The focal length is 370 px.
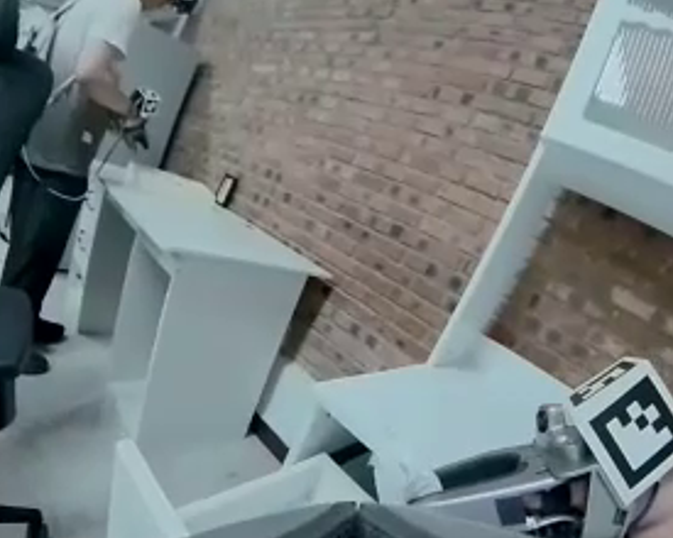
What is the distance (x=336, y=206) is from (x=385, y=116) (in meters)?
0.364

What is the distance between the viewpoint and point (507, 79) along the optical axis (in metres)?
1.012

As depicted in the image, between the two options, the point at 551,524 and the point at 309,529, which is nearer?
the point at 309,529

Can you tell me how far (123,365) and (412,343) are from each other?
100.1 centimetres

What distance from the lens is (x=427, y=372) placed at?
0.690 m

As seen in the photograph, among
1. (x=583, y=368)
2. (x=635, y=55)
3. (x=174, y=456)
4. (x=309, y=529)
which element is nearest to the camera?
(x=309, y=529)

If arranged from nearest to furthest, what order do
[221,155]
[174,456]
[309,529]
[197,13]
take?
[309,529]
[174,456]
[221,155]
[197,13]

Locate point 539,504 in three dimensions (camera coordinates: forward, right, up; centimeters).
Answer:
(18.1, 12.6, -14.4)

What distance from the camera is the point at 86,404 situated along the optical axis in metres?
1.130

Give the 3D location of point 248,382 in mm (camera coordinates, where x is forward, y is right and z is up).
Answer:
(1226, -309, -389)

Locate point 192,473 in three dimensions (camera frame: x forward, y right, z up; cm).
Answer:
(106.6, -48.7, -66.1)

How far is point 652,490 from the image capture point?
0.161 meters

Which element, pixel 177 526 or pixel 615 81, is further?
pixel 615 81

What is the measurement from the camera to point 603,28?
1.886 ft

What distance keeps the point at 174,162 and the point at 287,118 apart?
3.209 ft

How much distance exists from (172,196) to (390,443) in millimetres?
1324

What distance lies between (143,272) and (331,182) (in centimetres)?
72.7

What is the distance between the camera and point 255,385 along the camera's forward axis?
1.259 m

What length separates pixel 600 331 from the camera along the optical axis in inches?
30.56

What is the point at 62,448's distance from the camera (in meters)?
0.909

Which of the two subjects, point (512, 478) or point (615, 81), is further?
point (615, 81)

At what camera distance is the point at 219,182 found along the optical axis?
1857 mm

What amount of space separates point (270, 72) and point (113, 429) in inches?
65.66
